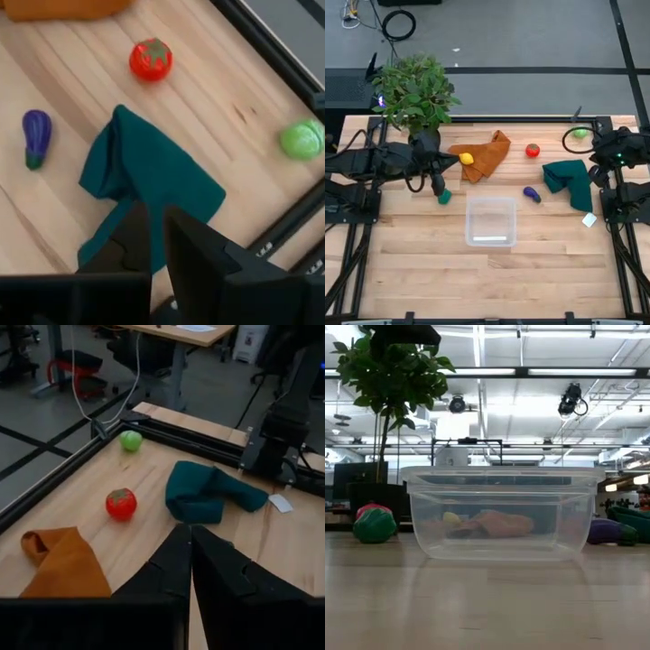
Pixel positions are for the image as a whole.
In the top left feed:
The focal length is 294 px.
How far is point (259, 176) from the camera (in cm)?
38.9
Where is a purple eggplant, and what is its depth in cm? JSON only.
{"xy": [36, 133], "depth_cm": 35.3}
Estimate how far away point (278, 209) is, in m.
0.383
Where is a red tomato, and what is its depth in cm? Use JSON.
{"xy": [151, 59], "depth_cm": 35.7}
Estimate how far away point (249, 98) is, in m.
0.407
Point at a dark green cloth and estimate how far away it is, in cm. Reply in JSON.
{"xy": [147, 184], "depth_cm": 32.0}
